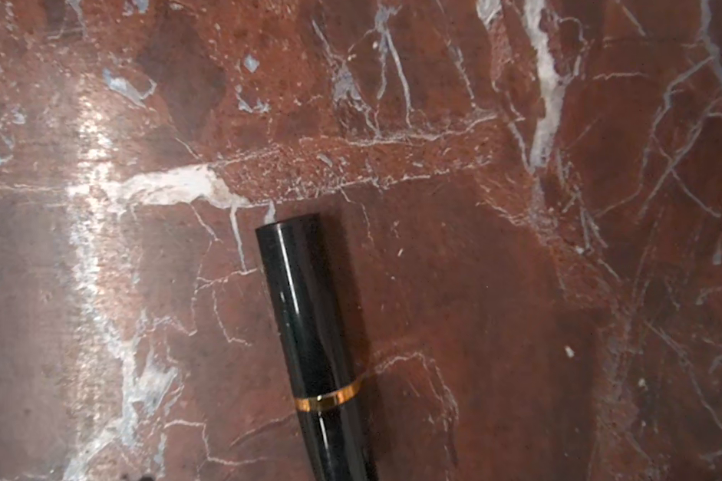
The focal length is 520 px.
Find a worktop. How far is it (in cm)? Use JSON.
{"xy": [659, 149], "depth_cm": 16.7}
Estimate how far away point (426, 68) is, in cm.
16.3
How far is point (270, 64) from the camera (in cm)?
16.1
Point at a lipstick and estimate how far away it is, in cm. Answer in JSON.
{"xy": [315, 364], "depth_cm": 14.3}
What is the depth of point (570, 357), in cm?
16.6
